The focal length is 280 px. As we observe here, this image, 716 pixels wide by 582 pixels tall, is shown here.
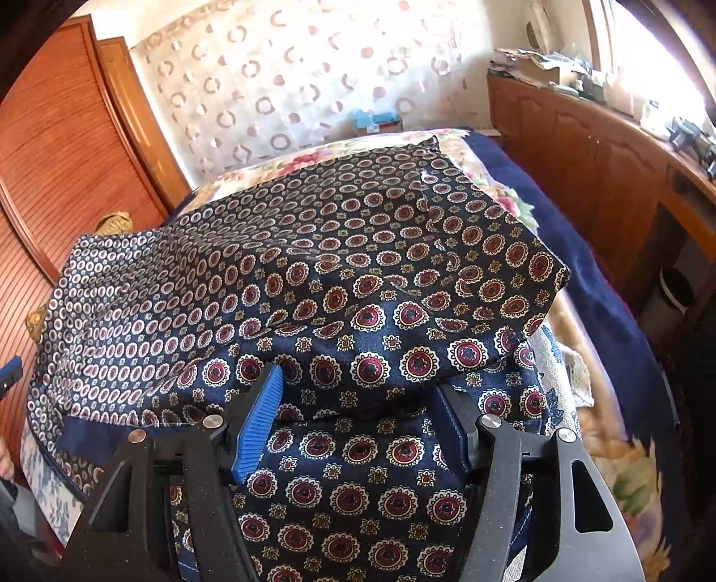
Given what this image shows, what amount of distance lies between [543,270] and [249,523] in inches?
7.60

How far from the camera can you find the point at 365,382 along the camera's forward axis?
0.359ft

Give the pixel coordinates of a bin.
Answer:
(671, 300)

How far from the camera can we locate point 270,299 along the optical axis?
0.564 ft

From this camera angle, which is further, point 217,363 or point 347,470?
point 217,363

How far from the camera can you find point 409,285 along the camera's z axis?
0.156 m

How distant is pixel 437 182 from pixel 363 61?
183.4 cm

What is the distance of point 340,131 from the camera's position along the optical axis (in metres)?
1.706

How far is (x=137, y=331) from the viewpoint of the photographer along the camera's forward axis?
0.692 feet

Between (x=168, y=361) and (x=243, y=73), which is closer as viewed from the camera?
(x=168, y=361)

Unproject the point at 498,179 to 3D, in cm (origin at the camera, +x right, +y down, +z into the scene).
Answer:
(45.0, -36.1, 70.3)

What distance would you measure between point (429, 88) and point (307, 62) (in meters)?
0.837

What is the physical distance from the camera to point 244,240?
0.221 metres

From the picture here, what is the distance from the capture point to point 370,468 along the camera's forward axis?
0.328 feet

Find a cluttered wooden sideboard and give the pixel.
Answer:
(604,148)

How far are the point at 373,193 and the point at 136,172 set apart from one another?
1.344 m

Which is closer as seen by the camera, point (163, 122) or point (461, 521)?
point (461, 521)

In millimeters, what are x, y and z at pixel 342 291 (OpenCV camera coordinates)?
(-5, -3, 148)

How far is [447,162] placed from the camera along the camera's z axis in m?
0.218
